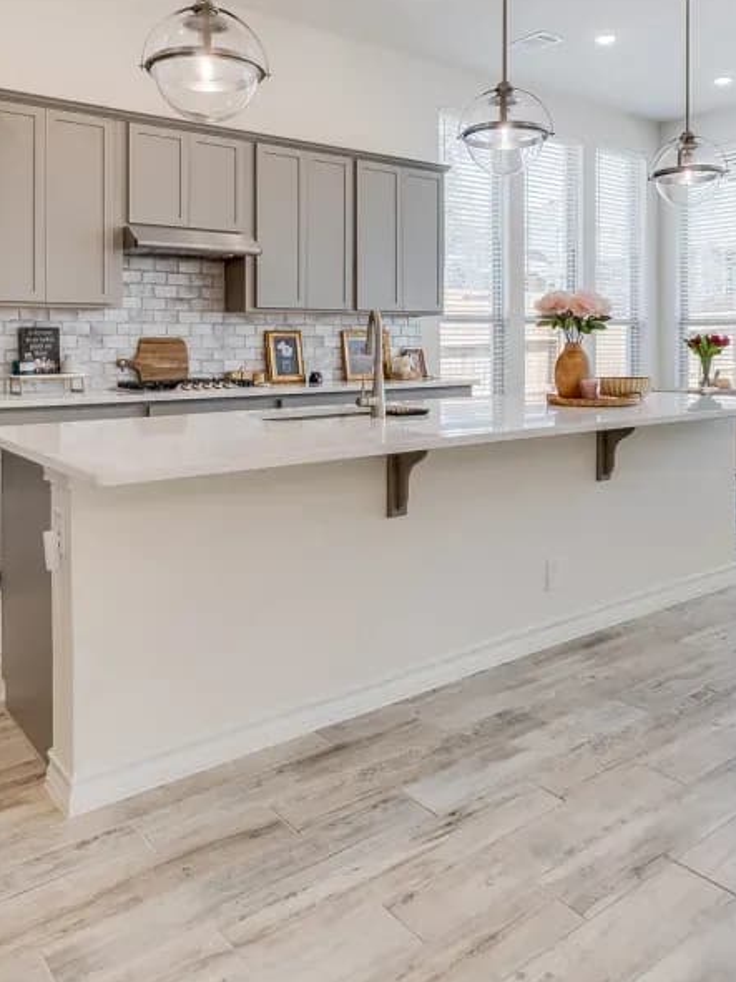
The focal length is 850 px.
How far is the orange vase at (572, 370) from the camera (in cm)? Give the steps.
Opposite edges: (572, 341), (572, 400)
True size ≈ 25.2 cm
Apparent size = 400 - 341 = 59 px
Depth = focal length × true size / apparent size = 850 × 25.2 / 59 = 363.1 cm
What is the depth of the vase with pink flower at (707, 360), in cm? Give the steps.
Opposite edges: (707, 332), (707, 389)
True size ≈ 35.1 cm
Apparent size = 389 - 332 = 57 px
Depth = focal length × true size / apparent size = 850 × 35.1 / 57 = 523.4 cm
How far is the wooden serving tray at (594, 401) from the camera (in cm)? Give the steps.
Opposite edges: (546, 401), (639, 402)
True size ≈ 39.0 cm
Apparent size = √((639 - 546)² + (402 - 401)²) = 93 px
Depth = focal length × true size / apparent size = 850 × 39.0 / 93 = 356.5 cm
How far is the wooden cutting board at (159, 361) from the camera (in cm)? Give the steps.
Opposite edges: (129, 362), (190, 362)
True size ≈ 35.2 cm
Apparent size = 190 - 129 = 61 px
Depth = focal length × true size / apparent size = 850 × 35.2 / 61 = 490.5 cm
